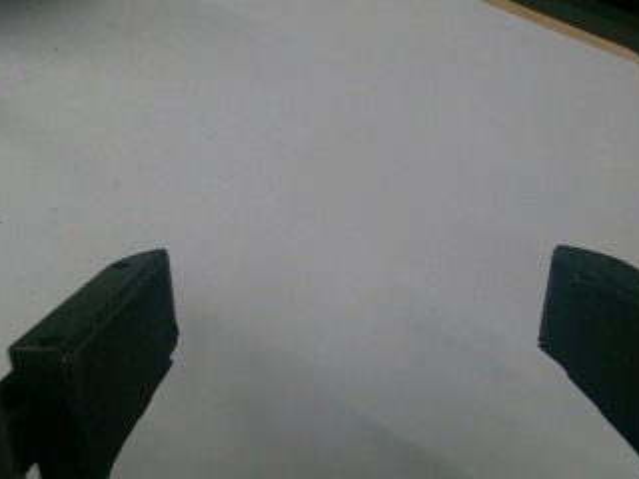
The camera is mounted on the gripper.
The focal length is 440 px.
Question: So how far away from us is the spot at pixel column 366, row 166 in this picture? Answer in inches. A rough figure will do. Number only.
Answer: 8

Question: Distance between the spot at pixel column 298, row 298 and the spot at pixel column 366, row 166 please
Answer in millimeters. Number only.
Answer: 78

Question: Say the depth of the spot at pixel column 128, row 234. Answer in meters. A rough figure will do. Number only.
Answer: 0.15

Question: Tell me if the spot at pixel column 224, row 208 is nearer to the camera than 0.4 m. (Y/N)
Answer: Y.

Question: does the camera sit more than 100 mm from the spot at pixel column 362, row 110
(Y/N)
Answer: Y.

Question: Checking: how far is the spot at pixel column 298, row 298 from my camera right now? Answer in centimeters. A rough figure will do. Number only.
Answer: 15

